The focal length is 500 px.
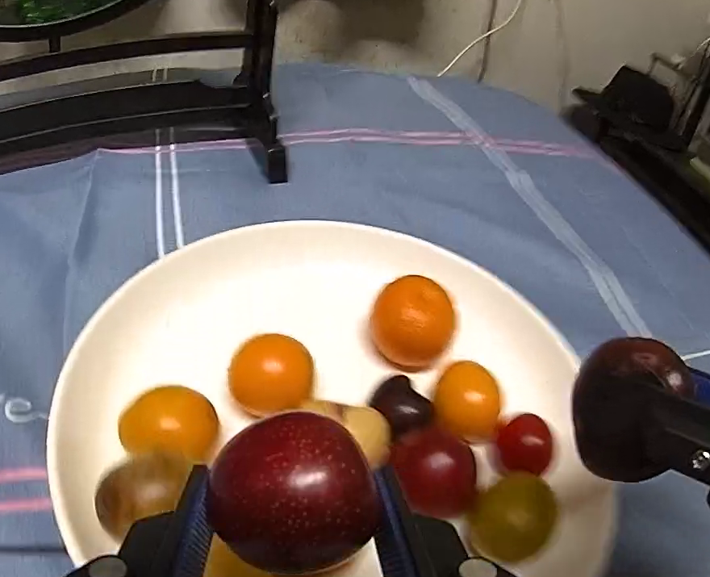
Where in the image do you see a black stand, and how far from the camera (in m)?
(65, 106), 0.341 m

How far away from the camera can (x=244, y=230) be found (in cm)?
27.2

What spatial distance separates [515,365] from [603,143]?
3.805 feet

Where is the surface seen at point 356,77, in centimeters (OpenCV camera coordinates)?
(0.7, -26.0, 57.2)

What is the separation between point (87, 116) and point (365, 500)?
1.278 ft

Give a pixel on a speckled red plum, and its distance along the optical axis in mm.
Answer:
(291, 489), 89 mm

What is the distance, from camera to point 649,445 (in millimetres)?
102

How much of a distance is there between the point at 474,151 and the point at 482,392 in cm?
31.3

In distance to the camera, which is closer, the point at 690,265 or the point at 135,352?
the point at 135,352

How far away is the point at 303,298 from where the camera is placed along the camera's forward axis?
27.5 cm

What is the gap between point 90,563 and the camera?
0.219 feet

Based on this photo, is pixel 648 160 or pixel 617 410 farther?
pixel 648 160

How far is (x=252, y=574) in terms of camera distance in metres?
0.137

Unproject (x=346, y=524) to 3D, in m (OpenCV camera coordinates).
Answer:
(-0.001, 0.047, 0.091)

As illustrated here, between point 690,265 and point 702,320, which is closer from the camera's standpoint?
point 702,320

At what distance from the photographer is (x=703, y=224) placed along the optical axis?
90.6cm

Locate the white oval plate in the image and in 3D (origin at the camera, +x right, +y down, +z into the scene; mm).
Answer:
(122,340), at (-109, 23, 215)

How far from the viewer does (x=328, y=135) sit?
17.72 inches

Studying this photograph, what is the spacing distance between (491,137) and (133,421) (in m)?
0.453

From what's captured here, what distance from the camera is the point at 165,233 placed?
31.9 centimetres
